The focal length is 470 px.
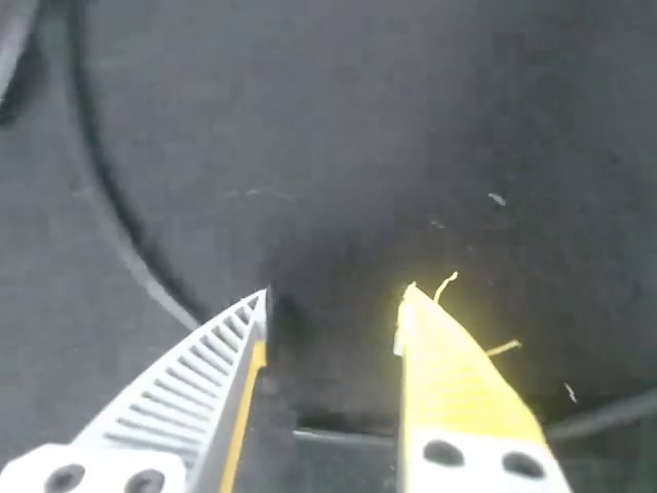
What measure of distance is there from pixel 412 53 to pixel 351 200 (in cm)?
4.1

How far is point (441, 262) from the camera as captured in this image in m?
0.129

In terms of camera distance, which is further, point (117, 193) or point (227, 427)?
point (117, 193)

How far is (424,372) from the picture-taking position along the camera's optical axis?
3.72 inches

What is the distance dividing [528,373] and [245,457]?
85mm

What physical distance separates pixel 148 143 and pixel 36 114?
1.15 inches

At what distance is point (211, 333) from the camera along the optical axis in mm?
105

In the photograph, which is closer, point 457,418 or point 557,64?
point 457,418

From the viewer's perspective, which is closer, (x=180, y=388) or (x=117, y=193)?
(x=180, y=388)

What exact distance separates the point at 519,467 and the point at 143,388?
6.7cm

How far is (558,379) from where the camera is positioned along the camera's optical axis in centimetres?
13.5

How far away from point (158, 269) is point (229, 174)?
3.2cm

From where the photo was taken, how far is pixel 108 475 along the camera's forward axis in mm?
67

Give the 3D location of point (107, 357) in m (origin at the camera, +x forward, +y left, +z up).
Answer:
(0.130, 0.058, -0.033)

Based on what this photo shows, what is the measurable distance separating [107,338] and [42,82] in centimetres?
6.9

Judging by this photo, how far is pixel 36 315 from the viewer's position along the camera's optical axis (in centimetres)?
12.8

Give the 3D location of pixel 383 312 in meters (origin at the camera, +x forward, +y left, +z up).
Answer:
(0.131, -0.019, -0.020)

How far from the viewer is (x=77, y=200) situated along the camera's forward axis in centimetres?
12.4

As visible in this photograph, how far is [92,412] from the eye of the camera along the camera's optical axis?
0.133m

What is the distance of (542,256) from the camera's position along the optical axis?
5.11 inches

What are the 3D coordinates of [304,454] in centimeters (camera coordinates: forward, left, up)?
(13.6, 0.3, -6.2)
